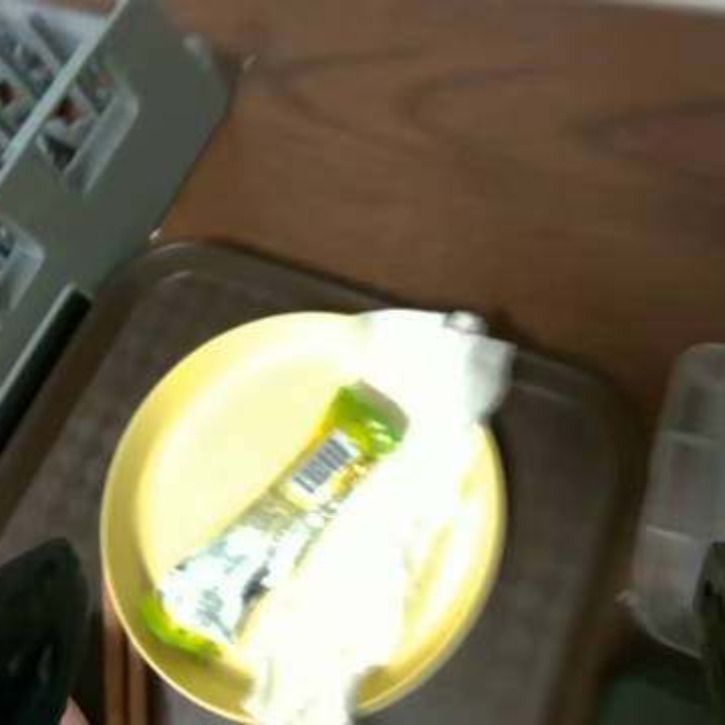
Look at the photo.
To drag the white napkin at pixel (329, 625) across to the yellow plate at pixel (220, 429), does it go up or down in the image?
up
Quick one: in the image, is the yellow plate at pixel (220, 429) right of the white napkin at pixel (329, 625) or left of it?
left
